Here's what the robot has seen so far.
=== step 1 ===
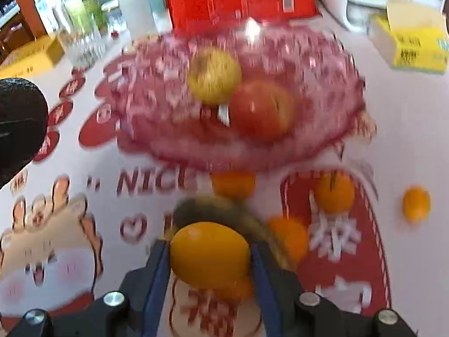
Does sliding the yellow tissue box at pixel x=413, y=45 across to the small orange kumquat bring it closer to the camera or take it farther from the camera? closer
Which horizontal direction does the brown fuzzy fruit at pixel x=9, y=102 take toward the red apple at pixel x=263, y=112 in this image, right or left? right
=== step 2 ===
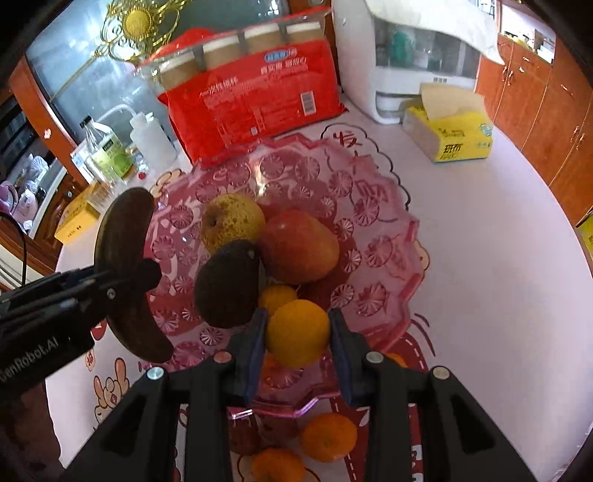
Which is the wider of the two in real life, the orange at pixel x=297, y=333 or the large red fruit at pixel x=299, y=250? the large red fruit
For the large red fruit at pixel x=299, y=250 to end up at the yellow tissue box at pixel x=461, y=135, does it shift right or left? right
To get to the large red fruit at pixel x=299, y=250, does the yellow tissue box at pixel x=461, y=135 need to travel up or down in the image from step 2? down
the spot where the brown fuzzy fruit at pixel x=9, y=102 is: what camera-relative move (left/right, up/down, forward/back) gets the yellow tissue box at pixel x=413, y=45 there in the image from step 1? left 43.8 cm, then down 17.2 cm, then back 19.3 cm
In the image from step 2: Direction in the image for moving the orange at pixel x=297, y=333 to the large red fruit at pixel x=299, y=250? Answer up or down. up
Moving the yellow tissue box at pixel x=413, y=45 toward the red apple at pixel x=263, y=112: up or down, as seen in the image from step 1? down
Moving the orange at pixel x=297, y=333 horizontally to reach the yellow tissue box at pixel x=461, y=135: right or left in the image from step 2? right
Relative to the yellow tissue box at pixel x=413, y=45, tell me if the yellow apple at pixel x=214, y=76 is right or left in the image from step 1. left
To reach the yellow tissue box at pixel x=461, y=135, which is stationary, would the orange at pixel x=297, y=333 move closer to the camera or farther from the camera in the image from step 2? farther
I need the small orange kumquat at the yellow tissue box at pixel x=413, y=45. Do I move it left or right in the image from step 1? right
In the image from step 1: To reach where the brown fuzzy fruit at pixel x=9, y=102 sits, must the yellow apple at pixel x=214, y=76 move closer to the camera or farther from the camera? closer
